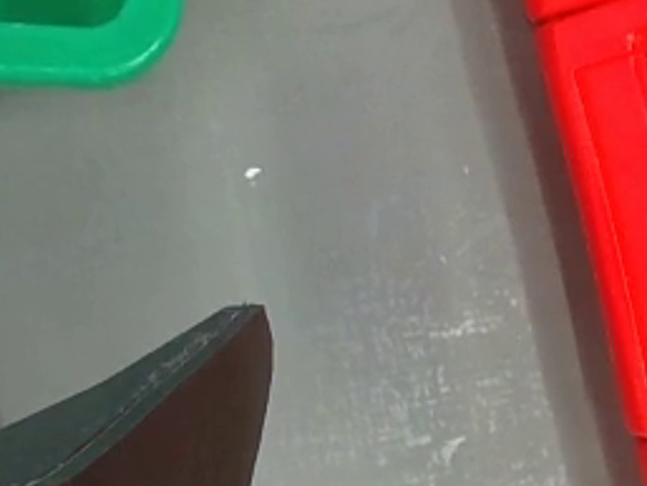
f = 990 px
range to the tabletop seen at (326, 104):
0.284 m.
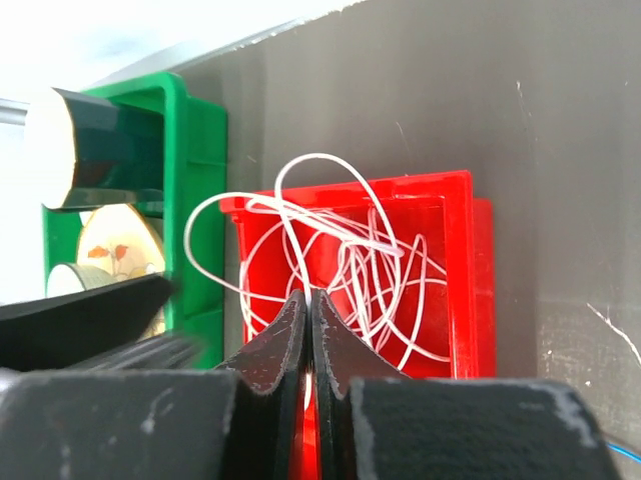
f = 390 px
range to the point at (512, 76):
0.203 m.
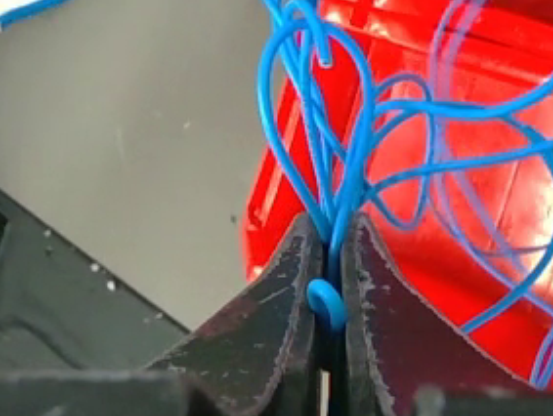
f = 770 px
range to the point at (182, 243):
0.443 m.
